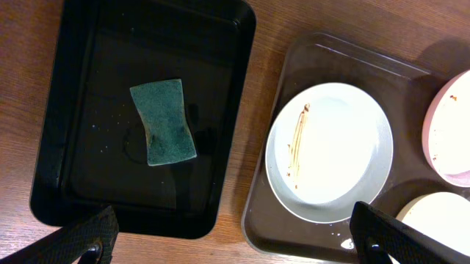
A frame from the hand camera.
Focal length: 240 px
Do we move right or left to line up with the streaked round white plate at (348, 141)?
Looks like right.
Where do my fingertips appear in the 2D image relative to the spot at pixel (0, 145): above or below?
The fingertips appear below the spot at pixel (0, 145) in the 2D image.
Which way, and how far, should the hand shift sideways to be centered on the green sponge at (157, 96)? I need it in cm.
Around 8.3 cm left.
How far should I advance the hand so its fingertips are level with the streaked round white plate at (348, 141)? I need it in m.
0.228 m forward.
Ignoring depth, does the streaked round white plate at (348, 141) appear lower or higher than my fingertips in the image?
In the image, the streaked round white plate at (348, 141) appears higher than the fingertips.
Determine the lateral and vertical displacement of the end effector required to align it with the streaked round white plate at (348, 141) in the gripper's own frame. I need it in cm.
It's 16.1 cm right and 8.9 cm down.
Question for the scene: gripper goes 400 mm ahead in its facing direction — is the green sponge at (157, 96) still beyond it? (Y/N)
N
